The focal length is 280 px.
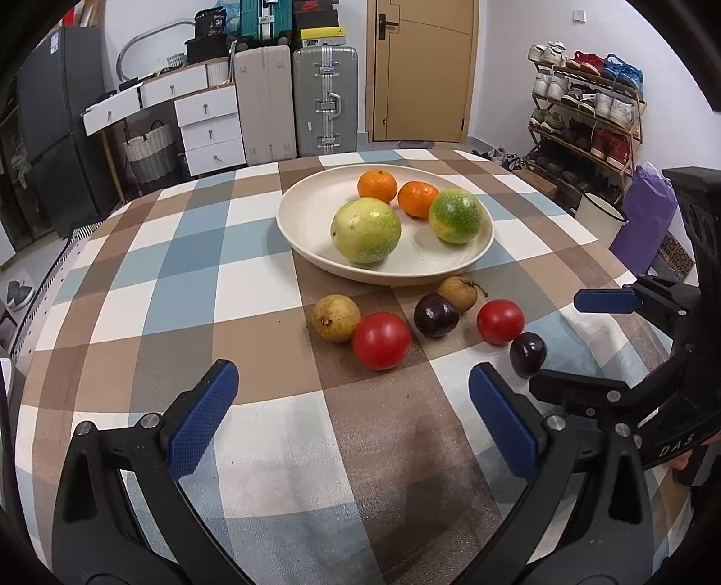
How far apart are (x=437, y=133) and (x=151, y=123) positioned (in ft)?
7.379

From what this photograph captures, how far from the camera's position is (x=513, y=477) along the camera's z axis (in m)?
0.100

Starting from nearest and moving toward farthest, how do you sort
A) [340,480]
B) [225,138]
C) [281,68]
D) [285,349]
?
[340,480]
[285,349]
[281,68]
[225,138]

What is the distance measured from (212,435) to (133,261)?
246 mm

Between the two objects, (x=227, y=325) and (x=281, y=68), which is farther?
(x=281, y=68)

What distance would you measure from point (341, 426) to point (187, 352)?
0.111m

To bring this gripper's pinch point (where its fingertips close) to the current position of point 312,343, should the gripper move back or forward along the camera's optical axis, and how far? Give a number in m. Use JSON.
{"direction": "forward", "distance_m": 0.037}

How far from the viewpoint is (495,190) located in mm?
343

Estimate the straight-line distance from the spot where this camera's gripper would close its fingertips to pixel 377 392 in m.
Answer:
0.032

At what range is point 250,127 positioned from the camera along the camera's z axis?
4.102ft

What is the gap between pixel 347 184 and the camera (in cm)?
30.3

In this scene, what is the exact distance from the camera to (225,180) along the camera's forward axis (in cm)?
35.3

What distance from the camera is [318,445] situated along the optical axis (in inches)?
4.75

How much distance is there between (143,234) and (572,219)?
1.875 ft

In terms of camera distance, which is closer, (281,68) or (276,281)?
(276,281)

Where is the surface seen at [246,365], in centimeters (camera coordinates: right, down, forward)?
(-6.4, 5.1, 15.3)

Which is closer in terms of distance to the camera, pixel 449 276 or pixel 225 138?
pixel 449 276

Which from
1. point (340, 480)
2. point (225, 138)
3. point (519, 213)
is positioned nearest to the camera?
point (340, 480)

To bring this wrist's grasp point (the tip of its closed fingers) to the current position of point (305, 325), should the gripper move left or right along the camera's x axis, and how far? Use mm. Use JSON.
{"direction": "left", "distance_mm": 31}

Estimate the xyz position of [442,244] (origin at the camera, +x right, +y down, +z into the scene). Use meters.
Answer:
(0.079, -0.033, 0.237)

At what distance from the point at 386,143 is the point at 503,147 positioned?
0.941 m

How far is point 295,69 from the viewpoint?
1.088 meters

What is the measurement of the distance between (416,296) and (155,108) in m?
2.127

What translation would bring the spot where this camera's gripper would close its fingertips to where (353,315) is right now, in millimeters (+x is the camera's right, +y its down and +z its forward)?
(0, -16, 23)

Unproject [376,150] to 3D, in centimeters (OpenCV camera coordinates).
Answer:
(16.4, -93.9, 181.9)

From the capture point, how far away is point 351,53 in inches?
42.22

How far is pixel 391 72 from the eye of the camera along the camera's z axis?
5.225ft
